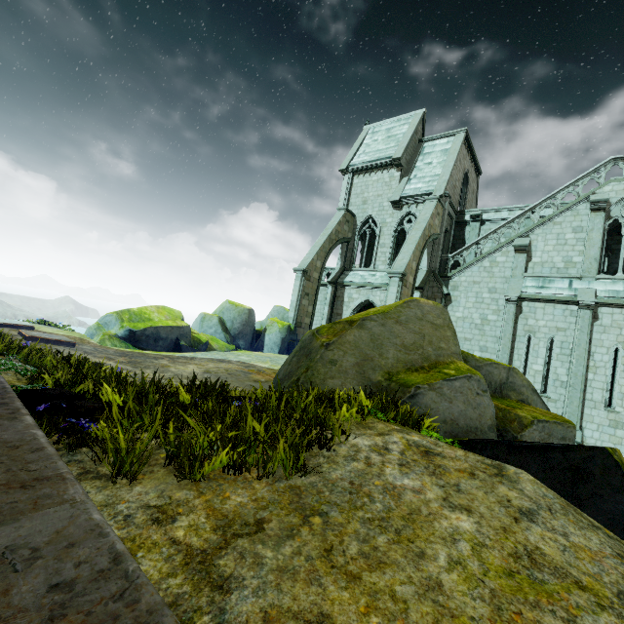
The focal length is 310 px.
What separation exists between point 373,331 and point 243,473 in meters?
6.25

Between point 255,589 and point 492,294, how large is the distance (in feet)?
68.9

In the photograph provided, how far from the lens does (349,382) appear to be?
739 centimetres

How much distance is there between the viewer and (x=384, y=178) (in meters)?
24.3

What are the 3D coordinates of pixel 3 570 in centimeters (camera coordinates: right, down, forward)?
(-124, 104, 125)

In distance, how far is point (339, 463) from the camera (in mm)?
2902

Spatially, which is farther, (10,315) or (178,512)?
(10,315)

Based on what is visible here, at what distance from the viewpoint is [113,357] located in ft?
27.9

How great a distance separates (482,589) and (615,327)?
18.8 m

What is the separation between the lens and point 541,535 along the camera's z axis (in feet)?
7.24

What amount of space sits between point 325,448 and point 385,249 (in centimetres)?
2169

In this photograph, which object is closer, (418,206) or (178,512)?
(178,512)

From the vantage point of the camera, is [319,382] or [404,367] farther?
[404,367]

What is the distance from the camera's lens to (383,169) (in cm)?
2447

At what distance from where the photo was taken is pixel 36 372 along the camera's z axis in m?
4.66

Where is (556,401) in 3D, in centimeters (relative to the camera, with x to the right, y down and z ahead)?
(1231, 450, 1573)

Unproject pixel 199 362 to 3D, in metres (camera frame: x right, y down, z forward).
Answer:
(-3.77, 1.68, 10.45)

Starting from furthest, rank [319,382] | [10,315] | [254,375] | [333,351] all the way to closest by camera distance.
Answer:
[10,315] → [254,375] → [333,351] → [319,382]

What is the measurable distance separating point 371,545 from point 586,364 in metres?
18.1

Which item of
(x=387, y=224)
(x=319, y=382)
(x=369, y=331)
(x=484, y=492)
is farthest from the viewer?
(x=387, y=224)

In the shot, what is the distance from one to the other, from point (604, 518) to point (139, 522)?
5.32 meters

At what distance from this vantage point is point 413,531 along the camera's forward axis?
6.98ft

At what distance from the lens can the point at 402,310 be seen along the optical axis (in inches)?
358
